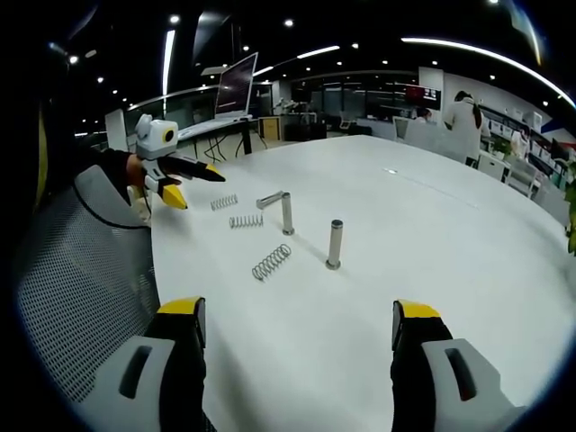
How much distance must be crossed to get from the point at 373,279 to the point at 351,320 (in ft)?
0.19

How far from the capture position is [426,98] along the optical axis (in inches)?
81.51

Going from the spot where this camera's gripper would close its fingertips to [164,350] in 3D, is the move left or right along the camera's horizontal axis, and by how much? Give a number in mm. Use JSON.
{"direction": "left", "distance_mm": 59}

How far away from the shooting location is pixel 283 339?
0.14 m

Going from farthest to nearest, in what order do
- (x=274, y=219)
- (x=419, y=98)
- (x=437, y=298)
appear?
(x=419, y=98)
(x=274, y=219)
(x=437, y=298)

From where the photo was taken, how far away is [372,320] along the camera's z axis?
0.15 meters

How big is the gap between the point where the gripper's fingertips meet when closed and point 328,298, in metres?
0.06

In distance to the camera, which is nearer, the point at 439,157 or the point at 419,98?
the point at 439,157

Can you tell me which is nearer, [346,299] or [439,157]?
[346,299]

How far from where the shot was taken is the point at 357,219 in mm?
290

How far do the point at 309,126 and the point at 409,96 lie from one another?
9.575 feet

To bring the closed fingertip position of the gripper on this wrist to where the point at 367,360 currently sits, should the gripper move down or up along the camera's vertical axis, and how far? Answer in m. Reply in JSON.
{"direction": "down", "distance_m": 0.053}

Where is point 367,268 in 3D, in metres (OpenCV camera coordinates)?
(0.083, 0.057, 0.203)

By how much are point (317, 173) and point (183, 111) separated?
5718 millimetres

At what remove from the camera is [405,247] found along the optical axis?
22.7cm

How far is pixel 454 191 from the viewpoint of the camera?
15.04 inches

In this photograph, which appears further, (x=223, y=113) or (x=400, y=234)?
(x=223, y=113)

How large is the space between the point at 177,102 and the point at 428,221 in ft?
20.35

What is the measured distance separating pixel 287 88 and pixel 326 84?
1201 millimetres

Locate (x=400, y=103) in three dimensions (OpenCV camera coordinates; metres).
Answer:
(2.567, -2.801, 3.481)

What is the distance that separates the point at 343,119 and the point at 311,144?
464.0 centimetres

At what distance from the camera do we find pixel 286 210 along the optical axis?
0.804ft

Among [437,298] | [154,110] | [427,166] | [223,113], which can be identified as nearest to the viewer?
[437,298]

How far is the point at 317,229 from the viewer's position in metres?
0.27

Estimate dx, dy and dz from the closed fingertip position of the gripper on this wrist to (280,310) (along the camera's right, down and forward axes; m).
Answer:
(-0.018, 0.025, 0.040)

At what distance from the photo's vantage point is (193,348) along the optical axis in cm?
6.6

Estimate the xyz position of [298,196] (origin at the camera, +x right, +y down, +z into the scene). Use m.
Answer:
(0.006, -0.044, 0.365)
